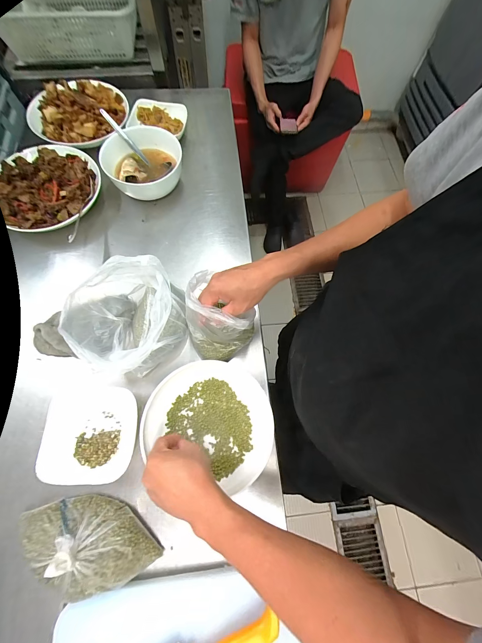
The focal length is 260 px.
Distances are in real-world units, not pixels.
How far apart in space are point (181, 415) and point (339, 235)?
0.407 m

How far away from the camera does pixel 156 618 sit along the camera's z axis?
0.359m

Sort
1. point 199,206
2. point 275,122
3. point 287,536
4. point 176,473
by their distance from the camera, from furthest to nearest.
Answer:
point 275,122, point 199,206, point 176,473, point 287,536

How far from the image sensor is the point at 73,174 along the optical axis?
23.82 inches

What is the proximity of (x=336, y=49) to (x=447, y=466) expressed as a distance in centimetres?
161.0

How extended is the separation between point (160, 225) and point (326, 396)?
0.543 meters

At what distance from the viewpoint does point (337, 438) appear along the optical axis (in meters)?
0.287

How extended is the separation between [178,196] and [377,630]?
2.537 ft

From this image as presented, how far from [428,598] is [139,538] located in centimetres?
138.1

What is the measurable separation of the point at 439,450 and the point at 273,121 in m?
1.274

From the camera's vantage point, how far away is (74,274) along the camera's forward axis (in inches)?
22.07

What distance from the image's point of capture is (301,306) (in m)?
1.472

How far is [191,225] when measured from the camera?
619 mm

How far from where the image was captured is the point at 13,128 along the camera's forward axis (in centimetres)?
72.2

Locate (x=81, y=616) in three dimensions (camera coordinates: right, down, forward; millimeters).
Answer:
(-222, 412, 357)

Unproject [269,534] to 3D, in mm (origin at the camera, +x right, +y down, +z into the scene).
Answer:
(31, 235, 282)

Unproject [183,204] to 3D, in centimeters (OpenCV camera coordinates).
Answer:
(-14.5, -29.5, 64.7)

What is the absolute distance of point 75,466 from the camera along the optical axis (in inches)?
16.97

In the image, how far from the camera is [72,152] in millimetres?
619

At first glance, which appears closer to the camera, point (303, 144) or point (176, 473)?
point (176, 473)

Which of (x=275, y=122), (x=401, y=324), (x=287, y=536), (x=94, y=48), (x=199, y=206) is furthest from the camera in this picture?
(x=275, y=122)

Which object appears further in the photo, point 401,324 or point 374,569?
point 374,569

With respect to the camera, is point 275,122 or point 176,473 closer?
point 176,473
